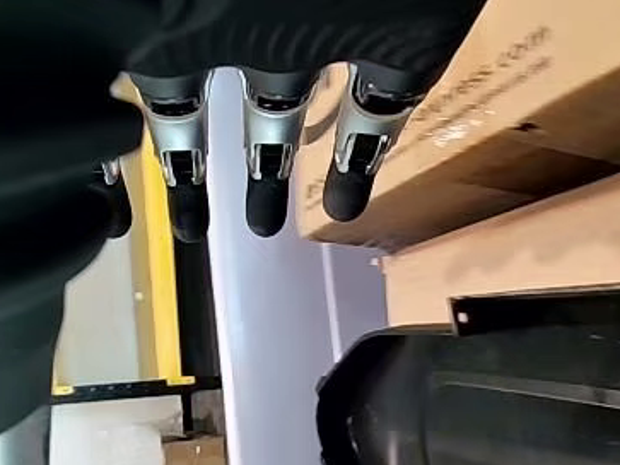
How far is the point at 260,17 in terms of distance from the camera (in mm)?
73

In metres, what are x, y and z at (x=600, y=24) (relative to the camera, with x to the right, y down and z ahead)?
(0.085, -0.060, 0.184)

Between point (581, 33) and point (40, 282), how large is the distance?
18.5 centimetres

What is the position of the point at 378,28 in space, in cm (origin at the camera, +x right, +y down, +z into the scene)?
(0.9, -2.7, 8.1)

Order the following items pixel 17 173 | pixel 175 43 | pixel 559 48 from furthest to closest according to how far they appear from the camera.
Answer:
pixel 559 48 → pixel 175 43 → pixel 17 173

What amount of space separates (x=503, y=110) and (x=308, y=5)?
0.511 ft

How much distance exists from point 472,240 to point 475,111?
68 mm

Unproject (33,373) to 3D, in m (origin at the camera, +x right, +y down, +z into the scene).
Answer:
(-0.034, 0.017, 0.061)

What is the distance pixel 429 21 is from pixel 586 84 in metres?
0.127

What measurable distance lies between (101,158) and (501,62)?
0.609 ft

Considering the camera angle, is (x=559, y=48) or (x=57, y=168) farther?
(x=559, y=48)

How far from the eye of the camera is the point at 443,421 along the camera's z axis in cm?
27.0

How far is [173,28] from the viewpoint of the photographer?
2.71 inches

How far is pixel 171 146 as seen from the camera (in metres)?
0.139

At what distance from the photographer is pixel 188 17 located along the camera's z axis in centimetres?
6.9

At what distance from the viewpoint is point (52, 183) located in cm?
5.5

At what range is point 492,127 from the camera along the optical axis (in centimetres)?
21.6

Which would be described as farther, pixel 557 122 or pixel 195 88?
pixel 557 122

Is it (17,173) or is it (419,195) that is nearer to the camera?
(17,173)

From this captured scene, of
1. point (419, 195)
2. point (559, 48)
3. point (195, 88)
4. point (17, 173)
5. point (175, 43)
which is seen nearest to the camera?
point (17, 173)

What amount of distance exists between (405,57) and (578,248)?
0.545 ft

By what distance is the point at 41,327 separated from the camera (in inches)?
2.33

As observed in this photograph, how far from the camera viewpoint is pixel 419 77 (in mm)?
101
